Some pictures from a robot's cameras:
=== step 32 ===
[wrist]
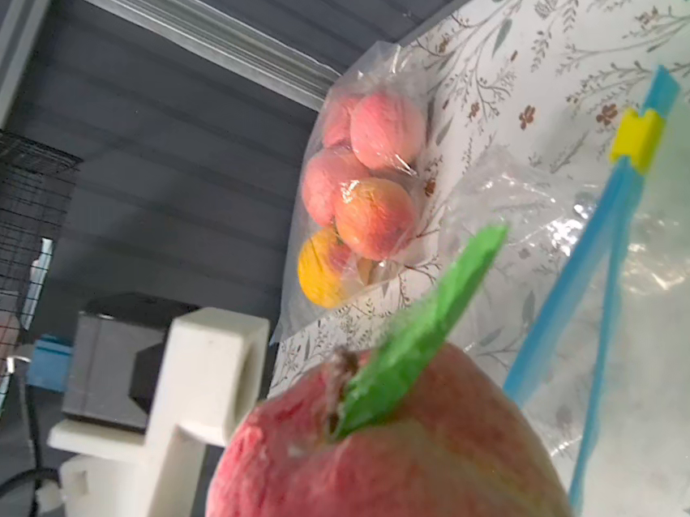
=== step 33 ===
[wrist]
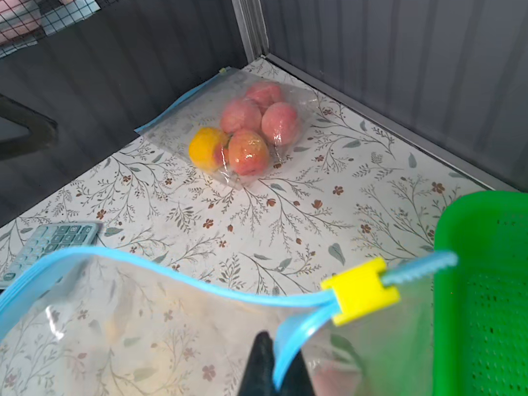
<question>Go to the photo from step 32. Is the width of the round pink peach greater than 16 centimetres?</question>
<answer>no</answer>
